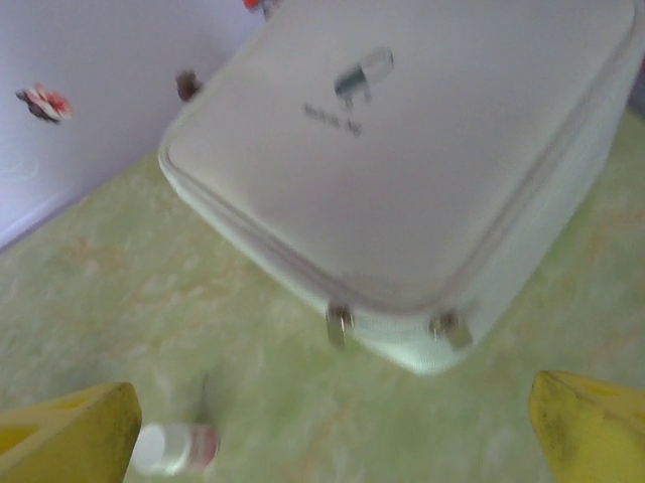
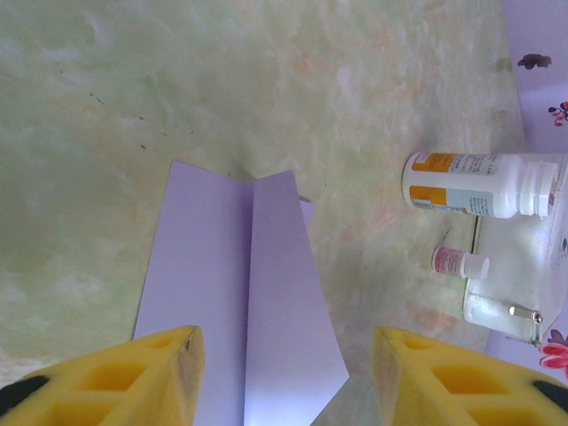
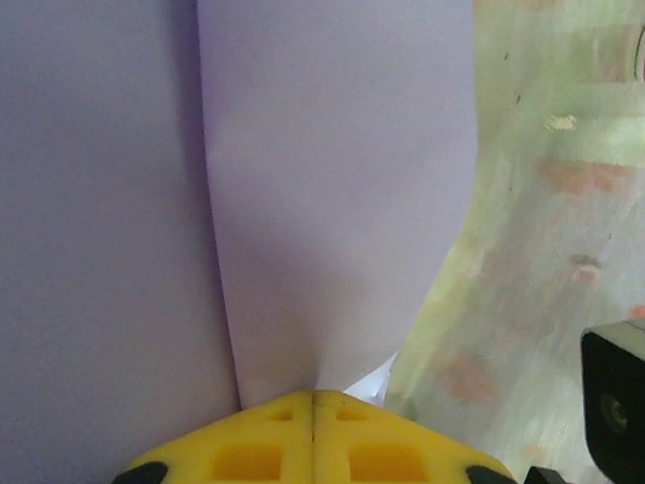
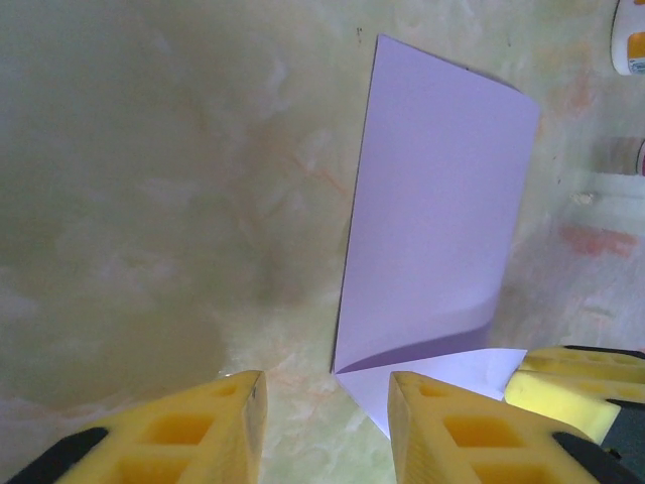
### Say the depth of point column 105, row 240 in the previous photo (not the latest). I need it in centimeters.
5.9 centimeters.

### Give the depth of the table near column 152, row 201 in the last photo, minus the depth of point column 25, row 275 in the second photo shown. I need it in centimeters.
-4.0 centimeters.

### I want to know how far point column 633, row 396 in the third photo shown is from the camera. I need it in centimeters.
11.4 centimeters.

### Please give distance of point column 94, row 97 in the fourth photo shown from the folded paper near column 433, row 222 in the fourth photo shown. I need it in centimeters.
11.1 centimeters.

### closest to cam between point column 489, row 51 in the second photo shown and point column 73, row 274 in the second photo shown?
Point column 73, row 274 in the second photo shown.

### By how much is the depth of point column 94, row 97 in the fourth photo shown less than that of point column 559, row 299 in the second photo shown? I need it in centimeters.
46.1 centimeters.

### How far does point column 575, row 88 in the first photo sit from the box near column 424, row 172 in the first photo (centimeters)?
7.4 centimeters.

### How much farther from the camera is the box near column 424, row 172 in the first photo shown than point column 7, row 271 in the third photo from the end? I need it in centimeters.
7.4 centimeters.

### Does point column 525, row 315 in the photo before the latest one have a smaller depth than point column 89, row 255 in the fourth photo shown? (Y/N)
N.

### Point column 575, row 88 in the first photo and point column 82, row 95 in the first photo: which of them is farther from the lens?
Point column 82, row 95 in the first photo.

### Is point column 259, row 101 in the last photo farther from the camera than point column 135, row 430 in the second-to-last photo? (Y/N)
Y.

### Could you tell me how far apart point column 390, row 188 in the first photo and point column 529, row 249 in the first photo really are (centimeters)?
7.9 centimeters.

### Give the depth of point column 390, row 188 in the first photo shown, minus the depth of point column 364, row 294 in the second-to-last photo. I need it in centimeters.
9.8 centimeters.

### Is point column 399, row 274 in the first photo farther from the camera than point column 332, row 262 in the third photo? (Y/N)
Y.

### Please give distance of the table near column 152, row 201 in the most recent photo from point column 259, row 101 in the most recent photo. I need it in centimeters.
3.3 centimeters.

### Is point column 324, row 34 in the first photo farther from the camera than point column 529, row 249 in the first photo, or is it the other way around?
Point column 324, row 34 in the first photo.

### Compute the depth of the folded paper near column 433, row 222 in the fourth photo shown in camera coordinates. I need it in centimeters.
14.3 centimeters.

